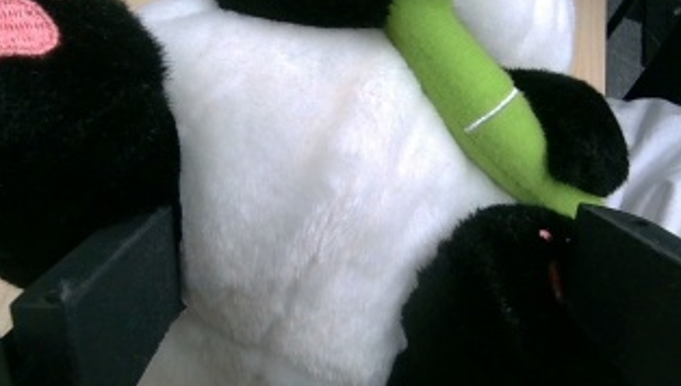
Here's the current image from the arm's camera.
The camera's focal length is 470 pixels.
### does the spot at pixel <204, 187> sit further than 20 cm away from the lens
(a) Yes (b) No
b

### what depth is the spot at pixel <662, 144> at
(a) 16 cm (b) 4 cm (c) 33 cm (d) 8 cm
c

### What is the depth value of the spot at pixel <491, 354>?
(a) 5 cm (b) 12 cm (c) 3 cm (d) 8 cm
d

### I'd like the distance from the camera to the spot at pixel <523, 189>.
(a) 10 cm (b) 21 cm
a

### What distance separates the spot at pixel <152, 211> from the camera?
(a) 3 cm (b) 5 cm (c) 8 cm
c

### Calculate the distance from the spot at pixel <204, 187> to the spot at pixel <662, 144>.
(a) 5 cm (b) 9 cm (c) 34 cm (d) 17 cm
c

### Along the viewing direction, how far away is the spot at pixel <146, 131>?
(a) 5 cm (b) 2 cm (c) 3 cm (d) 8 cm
d

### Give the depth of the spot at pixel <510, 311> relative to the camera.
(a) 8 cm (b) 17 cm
a

